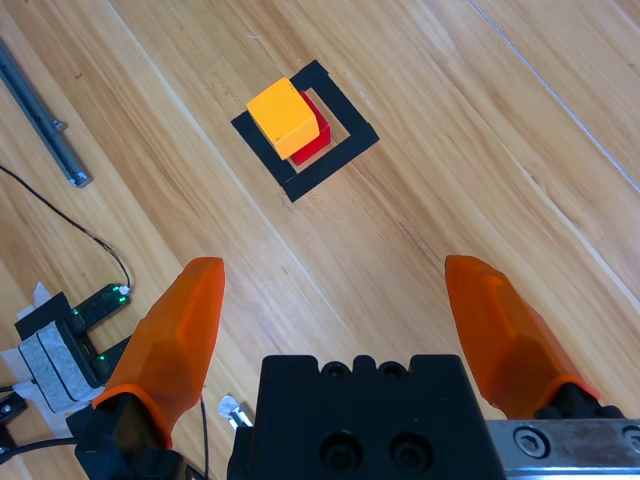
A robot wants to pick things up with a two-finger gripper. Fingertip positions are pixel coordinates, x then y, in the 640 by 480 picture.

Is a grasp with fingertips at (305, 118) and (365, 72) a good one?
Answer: No

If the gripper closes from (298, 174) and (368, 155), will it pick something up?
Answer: No

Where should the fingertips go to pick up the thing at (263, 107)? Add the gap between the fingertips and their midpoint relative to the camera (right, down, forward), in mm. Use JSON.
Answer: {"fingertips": [[256, 147], [316, 105]], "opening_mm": 61, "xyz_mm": [-28, -100, 323]}

